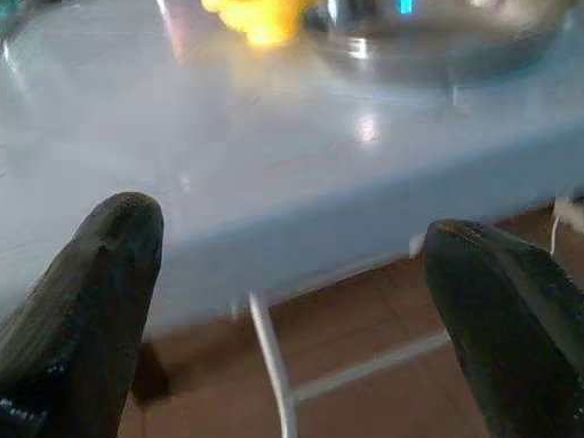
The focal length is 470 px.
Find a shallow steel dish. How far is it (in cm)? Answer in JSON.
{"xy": [474, 22], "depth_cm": 32.1}
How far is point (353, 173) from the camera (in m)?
0.216
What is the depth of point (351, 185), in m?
0.209
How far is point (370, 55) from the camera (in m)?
0.241
